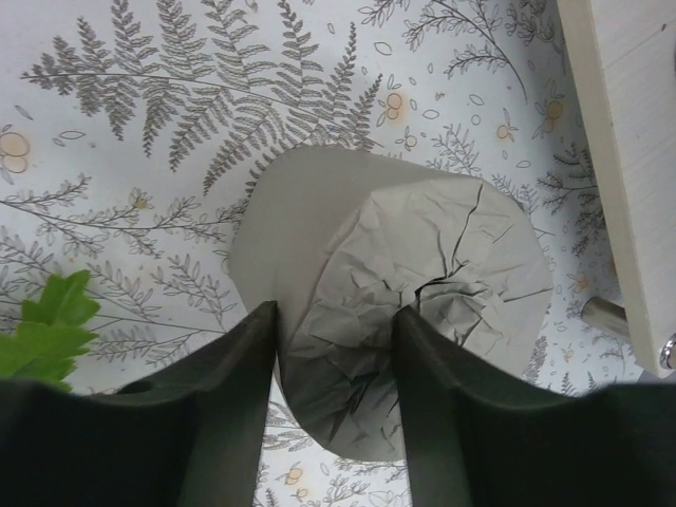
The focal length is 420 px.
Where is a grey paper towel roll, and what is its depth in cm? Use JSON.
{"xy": [353, 237], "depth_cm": 12.1}
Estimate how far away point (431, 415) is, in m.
0.086
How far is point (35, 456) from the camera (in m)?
0.035
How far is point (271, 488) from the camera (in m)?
0.280
